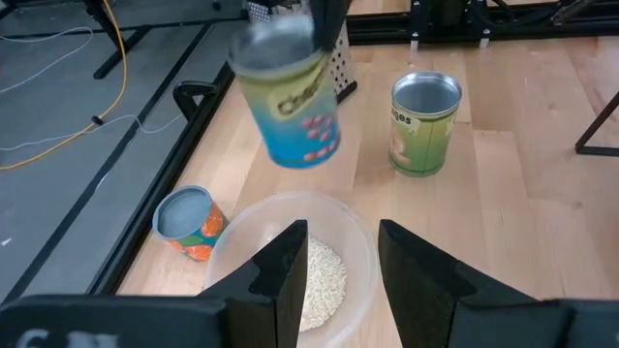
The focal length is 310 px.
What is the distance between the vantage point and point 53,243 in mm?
1526

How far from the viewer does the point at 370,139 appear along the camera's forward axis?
0.42 metres

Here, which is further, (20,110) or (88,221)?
(20,110)

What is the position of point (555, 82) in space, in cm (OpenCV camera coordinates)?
(33.7, -12.5, 42.1)

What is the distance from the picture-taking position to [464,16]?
1.622 ft

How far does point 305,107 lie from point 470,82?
342 millimetres

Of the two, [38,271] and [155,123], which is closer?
[38,271]

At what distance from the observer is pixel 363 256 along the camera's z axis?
292 mm

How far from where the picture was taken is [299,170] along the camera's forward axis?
40.9 cm

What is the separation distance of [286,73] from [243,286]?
0.16 meters

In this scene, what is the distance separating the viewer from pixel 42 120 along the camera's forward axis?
223.8cm

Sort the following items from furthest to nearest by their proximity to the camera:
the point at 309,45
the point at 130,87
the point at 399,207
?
the point at 130,87 > the point at 399,207 > the point at 309,45

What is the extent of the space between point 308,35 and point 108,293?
1.102 feet

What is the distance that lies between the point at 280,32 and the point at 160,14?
3.42 meters

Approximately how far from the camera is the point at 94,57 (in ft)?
8.89

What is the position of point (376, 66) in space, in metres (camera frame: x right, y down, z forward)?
(0.110, -0.177, 0.515)

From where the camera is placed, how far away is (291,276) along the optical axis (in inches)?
2.80
